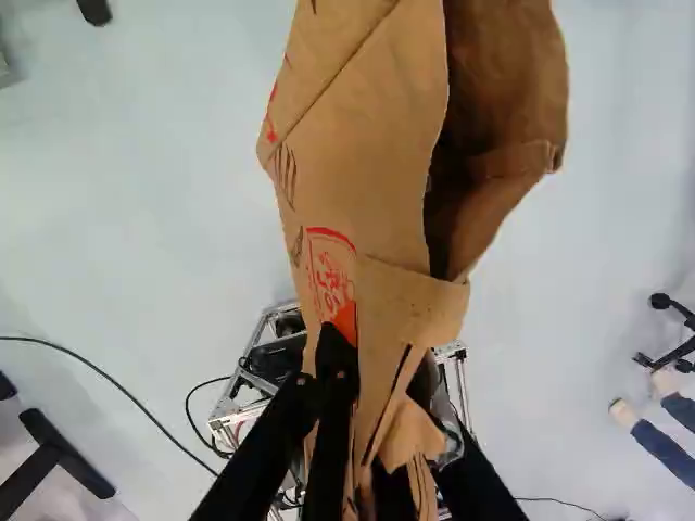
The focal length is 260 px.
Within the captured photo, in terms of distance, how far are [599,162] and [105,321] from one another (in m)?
2.04

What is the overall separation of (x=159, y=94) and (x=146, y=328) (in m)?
0.84

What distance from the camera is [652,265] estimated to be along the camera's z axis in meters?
1.18

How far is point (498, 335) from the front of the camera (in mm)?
1214

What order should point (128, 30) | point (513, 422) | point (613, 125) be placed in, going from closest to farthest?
point (128, 30)
point (613, 125)
point (513, 422)

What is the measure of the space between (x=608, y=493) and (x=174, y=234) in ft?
10.17

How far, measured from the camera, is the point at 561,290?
3.835ft

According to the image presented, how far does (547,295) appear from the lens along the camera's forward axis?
117.1 cm

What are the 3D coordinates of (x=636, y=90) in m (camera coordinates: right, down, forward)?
(1.058, -0.691, 0.932)

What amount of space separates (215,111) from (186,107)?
8.8cm

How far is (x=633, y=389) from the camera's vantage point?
1431 millimetres

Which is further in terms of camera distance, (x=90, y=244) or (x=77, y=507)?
(x=77, y=507)

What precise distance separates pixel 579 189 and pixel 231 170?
1.33m

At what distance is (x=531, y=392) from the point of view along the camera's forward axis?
4.411ft

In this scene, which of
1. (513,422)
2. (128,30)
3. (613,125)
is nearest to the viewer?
(128,30)

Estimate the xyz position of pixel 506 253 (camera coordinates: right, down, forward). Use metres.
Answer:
(0.625, -0.079, 1.090)

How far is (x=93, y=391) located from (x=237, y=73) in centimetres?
138.7

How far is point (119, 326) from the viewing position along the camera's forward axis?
999 millimetres

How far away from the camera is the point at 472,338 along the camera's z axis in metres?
1.21

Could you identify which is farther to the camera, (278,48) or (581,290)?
(581,290)

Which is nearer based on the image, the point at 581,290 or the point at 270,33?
the point at 270,33

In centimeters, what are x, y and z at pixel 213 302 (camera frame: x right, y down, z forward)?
(-57.0, 11.9, 101.8)

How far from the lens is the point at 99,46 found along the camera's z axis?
0.71 m
